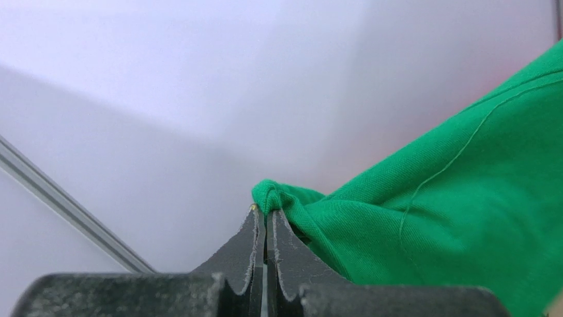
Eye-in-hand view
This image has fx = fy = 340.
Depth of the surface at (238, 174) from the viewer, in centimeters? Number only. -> 76.5
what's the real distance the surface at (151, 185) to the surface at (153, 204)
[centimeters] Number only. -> 4.7
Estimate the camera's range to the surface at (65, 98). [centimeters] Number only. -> 60.0
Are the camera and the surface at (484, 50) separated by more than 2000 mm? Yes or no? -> no
